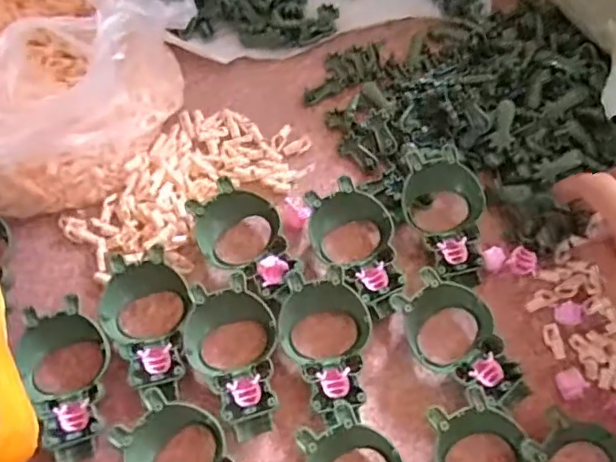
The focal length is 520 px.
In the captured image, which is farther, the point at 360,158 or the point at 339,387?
the point at 360,158

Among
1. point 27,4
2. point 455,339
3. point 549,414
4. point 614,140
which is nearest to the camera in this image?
point 549,414

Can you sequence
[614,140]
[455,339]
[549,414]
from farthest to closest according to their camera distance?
1. [614,140]
2. [455,339]
3. [549,414]

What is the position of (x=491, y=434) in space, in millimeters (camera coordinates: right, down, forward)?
(119, 132, 336)

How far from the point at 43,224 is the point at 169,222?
100mm

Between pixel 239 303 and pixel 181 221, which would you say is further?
pixel 181 221

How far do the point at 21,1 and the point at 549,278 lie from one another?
0.492 m

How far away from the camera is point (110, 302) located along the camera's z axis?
0.353 meters

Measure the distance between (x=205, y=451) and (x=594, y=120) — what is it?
384 millimetres

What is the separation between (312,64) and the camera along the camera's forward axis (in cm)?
45.8

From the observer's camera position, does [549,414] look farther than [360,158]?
No

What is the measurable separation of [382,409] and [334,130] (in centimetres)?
22.3

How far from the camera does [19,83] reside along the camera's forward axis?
1.282 ft

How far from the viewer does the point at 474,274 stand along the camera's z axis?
1.216 feet

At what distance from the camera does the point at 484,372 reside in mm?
347

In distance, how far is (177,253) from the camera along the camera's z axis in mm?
381

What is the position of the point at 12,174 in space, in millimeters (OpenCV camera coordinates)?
(-210, -40, 367)

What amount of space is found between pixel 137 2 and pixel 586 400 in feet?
1.361

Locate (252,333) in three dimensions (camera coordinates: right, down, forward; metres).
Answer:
(-0.040, 0.074, 0.369)

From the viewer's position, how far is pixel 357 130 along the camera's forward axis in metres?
0.421

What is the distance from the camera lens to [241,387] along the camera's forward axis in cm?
33.9

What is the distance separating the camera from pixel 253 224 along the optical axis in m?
0.399
